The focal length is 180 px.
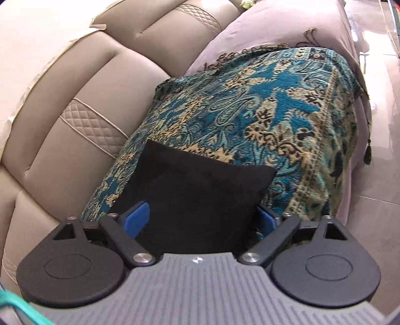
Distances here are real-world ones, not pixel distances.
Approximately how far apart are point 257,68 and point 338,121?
18.0cm

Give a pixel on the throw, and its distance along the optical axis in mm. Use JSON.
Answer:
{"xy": [275, 112], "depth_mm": 195}

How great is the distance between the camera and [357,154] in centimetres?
18.9

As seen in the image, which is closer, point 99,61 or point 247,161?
point 247,161

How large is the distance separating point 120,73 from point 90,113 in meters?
0.171

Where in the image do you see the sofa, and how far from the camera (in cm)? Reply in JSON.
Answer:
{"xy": [74, 74], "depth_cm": 48.1}

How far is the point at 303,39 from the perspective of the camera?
282 millimetres

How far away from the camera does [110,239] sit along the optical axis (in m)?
0.068

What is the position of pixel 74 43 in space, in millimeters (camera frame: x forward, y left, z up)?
(477, 458, 428)

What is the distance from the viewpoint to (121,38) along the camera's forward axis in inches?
22.52

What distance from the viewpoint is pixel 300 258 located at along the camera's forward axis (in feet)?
0.166

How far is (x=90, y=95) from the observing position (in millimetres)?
496

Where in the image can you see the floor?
(379, 175)

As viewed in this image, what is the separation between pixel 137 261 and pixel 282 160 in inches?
5.82

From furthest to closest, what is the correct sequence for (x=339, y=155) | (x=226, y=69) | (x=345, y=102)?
1. (x=226, y=69)
2. (x=345, y=102)
3. (x=339, y=155)

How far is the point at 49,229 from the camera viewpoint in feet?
1.403

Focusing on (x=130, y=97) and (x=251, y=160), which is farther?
(x=130, y=97)

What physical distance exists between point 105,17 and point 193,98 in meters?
0.618

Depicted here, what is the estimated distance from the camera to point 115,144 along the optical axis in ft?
1.731

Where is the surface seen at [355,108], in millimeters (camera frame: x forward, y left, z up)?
(178, -211, 68)
